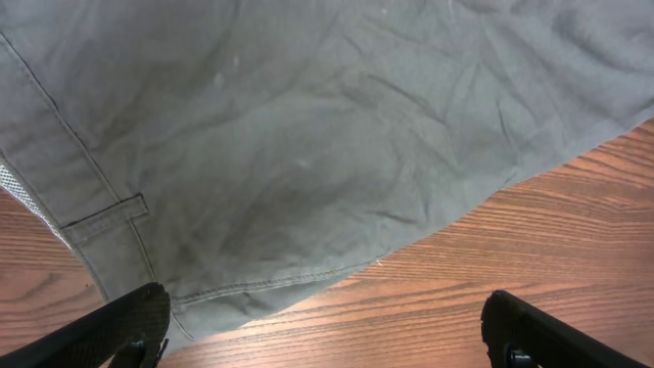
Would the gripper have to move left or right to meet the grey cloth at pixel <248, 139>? The grey cloth at pixel <248, 139>? left.
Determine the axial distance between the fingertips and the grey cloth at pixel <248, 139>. 128 mm along the approach axis.
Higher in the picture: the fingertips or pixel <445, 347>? The fingertips are higher in the picture.
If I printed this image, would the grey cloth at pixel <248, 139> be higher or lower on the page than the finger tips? The grey cloth at pixel <248, 139> is higher in the image.
